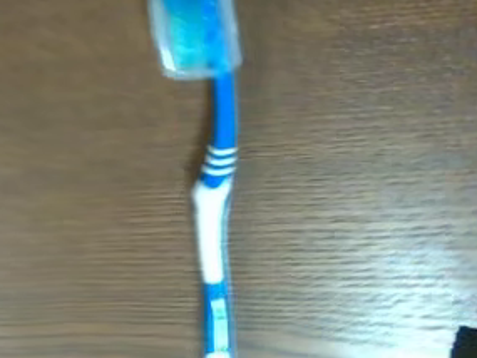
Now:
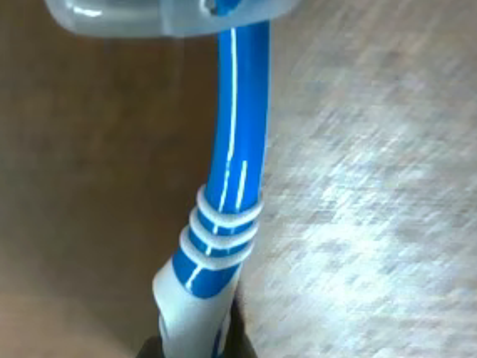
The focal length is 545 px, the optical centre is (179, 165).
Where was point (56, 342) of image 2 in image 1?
[125, 256]
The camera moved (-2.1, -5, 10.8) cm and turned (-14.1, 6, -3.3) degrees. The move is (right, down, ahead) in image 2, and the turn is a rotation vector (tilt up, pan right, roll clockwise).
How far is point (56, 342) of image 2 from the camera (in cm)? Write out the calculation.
In image 1: (125, 256)
Lens distortion: small
Corrected for the turn = (125, 256) rotated by (14.1, -6, 3.3) degrees = (66, 116)
Parallax in y = 116 - 342 = -226 px
Pixels from centre = 116 - 165 = -49 px
Depth = (focal length * move down - pixels from centre * move ahead) / parallax = (545 * (-5) - (-49) * 10.8) / (-226) = (-2725 - (-529.2)) / (-226) = -2195.8 / (-226) = 9.7 cm
